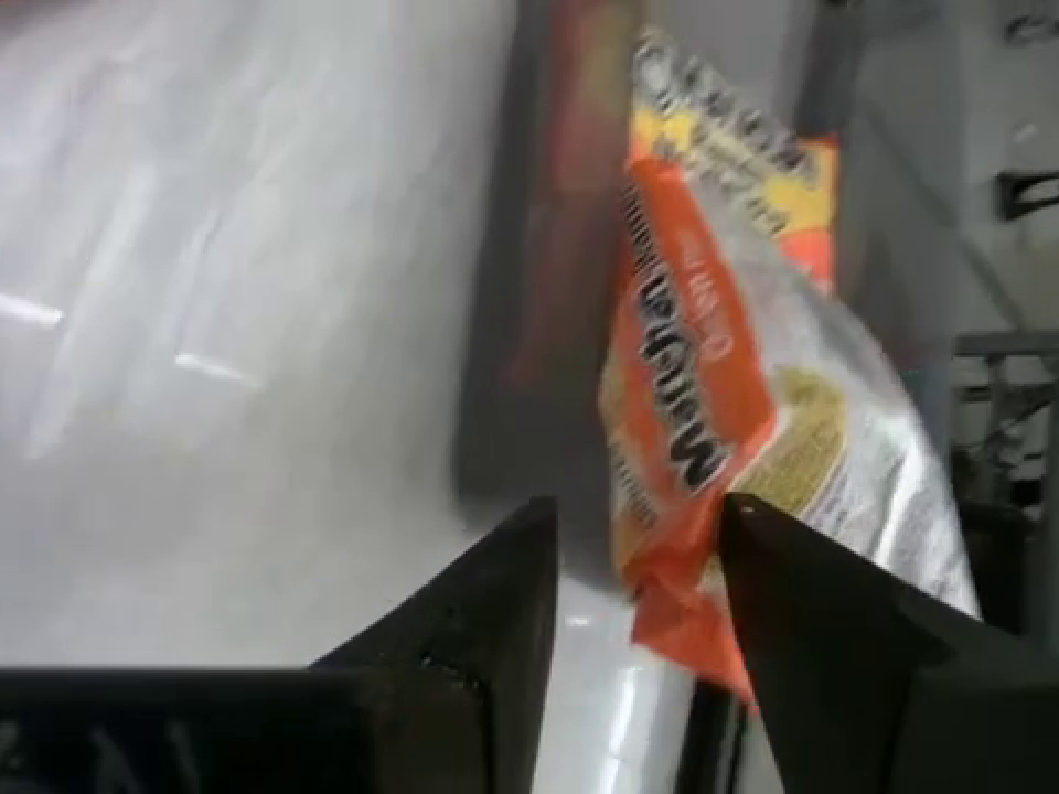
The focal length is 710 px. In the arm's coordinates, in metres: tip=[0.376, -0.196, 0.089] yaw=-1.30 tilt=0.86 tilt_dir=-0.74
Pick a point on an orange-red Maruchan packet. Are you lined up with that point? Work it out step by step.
Orange-red Maruchan packet: pixel (753, 400)
Spot straight below the gripper: (343, 488)
Error right in the picture ≈ 0.022 m
Error up in the picture ≈ 0.019 m
Picture right, in the arm's axes = (cos(yaw), sin(yaw)) = (cos(-1.30), sin(-1.30)) = (0.267, -0.964)
Picture up, in the arm's axes = (-sin(yaw), cos(yaw)) = (0.964, 0.267)
Move = error right × picture right + error up × picture up = 0.022 × (0.267, -0.964) + 0.019 × (0.964, 0.267) = (0.024, -0.016) m
Goal = tip + move = (0.376, -0.196) + (0.024, -0.016) = (0.400, -0.212) m
Length of the move = √(0.024² + (-0.016)²) = 0.029 m
Lined up (within 0.02 m)? 0.029 ≥ 0.02, so no
